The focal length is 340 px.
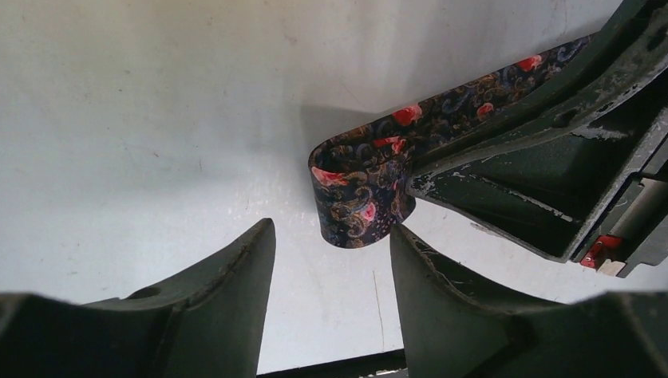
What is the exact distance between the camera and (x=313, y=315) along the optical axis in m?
0.221

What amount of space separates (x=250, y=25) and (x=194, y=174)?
0.073m

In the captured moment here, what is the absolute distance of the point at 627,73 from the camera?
0.361 feet

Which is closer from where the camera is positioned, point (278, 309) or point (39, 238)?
point (39, 238)

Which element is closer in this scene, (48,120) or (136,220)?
(48,120)

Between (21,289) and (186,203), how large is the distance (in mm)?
81

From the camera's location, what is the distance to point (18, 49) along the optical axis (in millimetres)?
128

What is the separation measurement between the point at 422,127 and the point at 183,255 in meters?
0.149

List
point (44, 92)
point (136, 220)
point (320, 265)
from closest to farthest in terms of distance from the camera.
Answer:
1. point (44, 92)
2. point (136, 220)
3. point (320, 265)

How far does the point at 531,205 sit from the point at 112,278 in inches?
7.92

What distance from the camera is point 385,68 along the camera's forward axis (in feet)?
0.596

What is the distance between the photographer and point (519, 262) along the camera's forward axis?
0.279 meters

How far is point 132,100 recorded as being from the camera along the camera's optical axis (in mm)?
146

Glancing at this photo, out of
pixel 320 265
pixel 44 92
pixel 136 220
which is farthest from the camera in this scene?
pixel 320 265

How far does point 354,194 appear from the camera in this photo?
158 millimetres

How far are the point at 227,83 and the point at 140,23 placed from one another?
0.130 feet

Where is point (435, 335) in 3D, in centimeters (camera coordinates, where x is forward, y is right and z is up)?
(8.2, 2.4, -3.5)

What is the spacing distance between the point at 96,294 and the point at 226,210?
7.5cm

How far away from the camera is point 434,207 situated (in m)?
0.226

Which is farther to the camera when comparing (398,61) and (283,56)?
(398,61)

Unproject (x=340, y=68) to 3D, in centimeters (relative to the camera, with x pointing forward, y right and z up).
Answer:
(17.3, 0.3, 6.1)

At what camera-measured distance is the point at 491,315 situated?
0.176 feet

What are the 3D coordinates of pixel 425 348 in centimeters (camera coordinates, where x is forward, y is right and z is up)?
(9.1, 2.4, -4.3)
